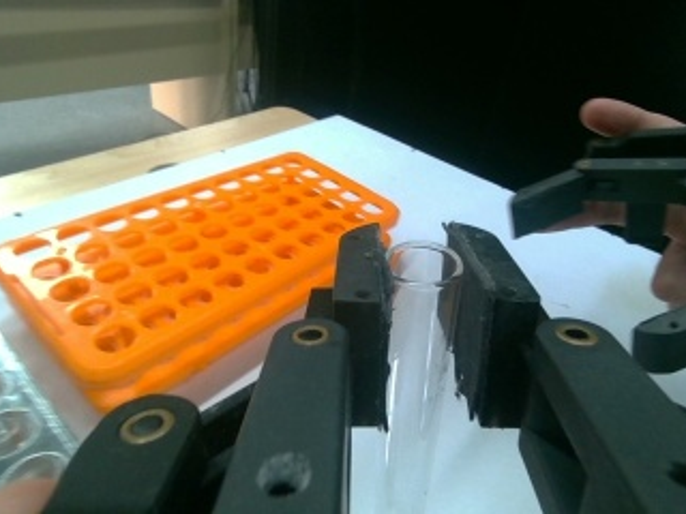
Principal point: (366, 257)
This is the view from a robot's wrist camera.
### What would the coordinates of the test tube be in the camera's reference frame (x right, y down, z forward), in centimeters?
1.3, 0.1, 10.0

